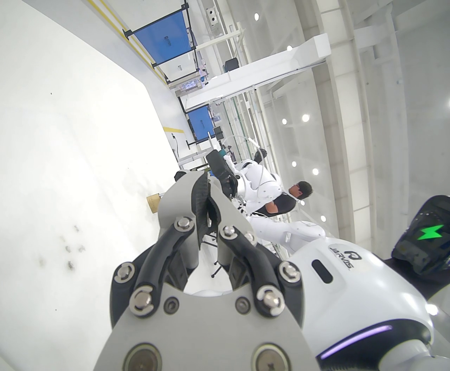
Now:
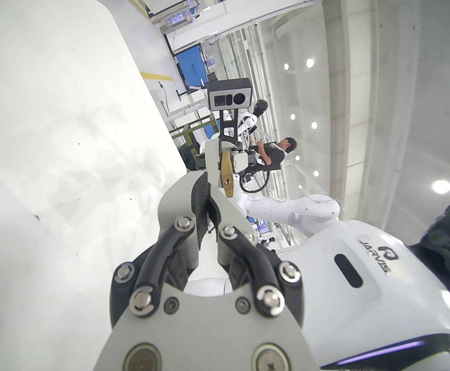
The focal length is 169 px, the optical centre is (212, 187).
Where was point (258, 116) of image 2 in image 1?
[259, 162]
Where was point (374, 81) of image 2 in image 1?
[365, 130]
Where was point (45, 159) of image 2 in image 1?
[110, 171]
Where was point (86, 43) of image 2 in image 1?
[132, 107]
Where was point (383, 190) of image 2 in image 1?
[392, 232]
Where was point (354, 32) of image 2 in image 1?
[341, 91]
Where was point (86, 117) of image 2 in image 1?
[130, 152]
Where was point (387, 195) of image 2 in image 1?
[397, 238]
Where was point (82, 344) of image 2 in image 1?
hidden
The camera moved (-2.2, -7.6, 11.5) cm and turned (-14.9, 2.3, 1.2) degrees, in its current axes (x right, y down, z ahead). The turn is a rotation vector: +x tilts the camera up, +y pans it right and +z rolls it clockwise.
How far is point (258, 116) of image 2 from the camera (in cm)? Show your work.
In image 1: (259, 162)
Lens distortion: small
Without the rotation = (259, 162) rotated by (14.9, -2.3, -1.2) degrees = (254, 114)
Disparity in x = 254 - 258 = -4 px, too small to triangulate
Estimated depth ≈ 259.4 cm
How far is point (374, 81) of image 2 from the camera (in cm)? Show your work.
In image 1: (365, 130)
Lens distortion: too large to triangulate
Estimated depth ≈ 267.8 cm
